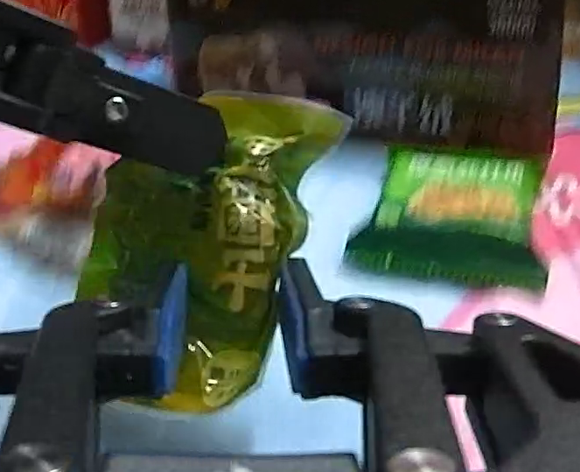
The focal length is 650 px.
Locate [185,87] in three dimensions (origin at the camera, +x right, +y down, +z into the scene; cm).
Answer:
(-5.5, -7.8, 33.7)

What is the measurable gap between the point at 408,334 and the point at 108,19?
486mm

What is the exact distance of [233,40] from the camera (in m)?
0.31

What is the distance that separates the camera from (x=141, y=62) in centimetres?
45.7

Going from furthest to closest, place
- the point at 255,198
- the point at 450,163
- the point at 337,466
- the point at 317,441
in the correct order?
the point at 450,163 > the point at 317,441 > the point at 255,198 > the point at 337,466

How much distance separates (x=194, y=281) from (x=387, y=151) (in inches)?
7.36

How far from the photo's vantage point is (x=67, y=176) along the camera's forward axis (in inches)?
10.83

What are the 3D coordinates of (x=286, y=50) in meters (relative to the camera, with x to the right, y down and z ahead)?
(-0.001, -0.090, 0.309)

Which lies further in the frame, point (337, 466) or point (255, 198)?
point (255, 198)

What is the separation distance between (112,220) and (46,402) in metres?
0.09

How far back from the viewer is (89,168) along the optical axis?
277 millimetres

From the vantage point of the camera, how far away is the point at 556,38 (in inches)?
10.55

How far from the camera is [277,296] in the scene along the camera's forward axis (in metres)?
0.14

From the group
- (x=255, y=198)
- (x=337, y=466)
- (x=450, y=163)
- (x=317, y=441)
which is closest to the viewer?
(x=337, y=466)

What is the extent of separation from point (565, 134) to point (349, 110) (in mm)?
115

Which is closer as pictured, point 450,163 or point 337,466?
point 337,466

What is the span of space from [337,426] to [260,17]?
206 mm

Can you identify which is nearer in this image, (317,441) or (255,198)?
(255,198)

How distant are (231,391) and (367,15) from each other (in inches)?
8.08

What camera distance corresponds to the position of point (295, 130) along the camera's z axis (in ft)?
0.51

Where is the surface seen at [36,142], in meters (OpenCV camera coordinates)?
(-0.134, -0.047, 0.325)

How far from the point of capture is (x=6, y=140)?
1.109ft

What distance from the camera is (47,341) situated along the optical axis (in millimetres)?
87
